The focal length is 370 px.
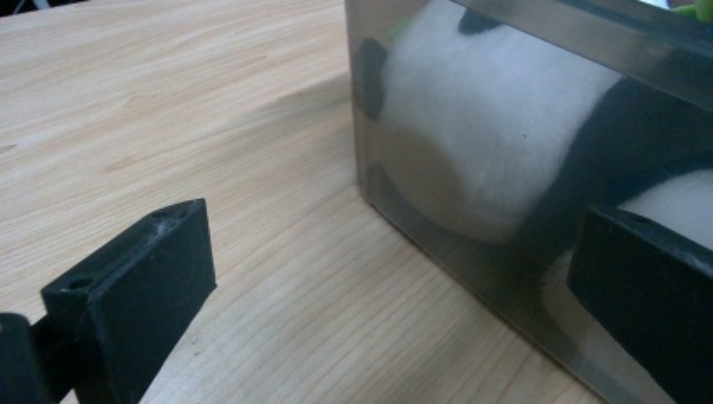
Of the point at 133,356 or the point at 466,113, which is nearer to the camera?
the point at 133,356

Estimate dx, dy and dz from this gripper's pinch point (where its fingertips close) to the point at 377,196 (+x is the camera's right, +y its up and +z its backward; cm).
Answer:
(0.1, 1.1, -7.5)

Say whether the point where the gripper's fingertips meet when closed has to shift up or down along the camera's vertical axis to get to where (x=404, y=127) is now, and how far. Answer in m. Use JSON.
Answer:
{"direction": "up", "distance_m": 0.037}

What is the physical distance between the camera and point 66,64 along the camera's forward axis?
0.28 metres

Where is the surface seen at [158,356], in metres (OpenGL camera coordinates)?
(-0.038, -0.030, -0.070)

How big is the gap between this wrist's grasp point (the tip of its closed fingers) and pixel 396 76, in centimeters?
5.6

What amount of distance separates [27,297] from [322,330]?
129 millimetres

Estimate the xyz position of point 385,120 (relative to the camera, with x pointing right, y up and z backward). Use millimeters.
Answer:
(12, 34, -153)

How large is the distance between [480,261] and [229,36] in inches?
11.40

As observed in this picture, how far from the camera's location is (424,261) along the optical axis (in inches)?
7.05

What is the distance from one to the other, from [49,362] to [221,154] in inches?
7.19

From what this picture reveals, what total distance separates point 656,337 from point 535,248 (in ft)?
0.16

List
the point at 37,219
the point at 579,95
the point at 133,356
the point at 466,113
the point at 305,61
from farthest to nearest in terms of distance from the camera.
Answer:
1. the point at 305,61
2. the point at 37,219
3. the point at 466,113
4. the point at 579,95
5. the point at 133,356

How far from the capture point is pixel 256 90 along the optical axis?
0.881 feet

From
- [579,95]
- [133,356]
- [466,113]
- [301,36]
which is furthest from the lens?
[301,36]

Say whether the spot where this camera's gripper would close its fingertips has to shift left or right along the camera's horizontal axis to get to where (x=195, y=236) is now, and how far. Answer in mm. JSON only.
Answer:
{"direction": "left", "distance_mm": 46}

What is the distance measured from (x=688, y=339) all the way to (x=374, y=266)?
0.12 metres

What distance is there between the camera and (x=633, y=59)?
0.07 meters

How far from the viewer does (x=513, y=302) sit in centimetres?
15.0

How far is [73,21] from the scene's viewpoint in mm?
325

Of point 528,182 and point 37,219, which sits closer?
point 528,182

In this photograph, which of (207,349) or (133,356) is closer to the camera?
(133,356)

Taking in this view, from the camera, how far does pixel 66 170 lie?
8.17 inches

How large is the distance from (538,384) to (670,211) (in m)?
0.10

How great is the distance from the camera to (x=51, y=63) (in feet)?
0.92

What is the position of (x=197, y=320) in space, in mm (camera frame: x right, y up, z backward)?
(-68, -50, -155)

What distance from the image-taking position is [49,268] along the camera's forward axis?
168 millimetres
